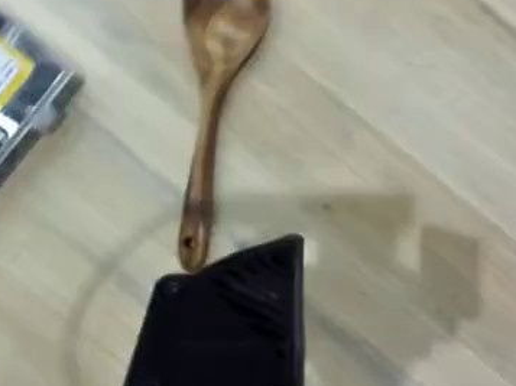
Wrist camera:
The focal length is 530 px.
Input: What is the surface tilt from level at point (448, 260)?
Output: 0°
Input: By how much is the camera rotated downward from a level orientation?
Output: 81°
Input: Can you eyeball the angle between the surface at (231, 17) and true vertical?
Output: 76°
